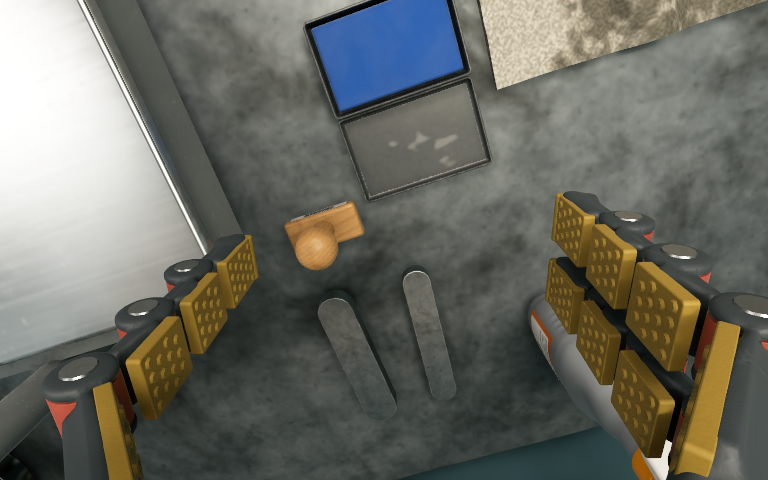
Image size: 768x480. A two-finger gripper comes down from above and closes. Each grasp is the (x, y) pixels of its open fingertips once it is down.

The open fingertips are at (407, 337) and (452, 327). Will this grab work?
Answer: Yes

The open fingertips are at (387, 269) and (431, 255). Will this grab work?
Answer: No

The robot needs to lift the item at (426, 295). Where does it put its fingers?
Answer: [[405, 337], [453, 326]]

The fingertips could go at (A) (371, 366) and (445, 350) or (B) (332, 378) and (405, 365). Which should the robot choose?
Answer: B

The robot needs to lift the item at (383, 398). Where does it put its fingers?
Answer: [[333, 362], [386, 344]]

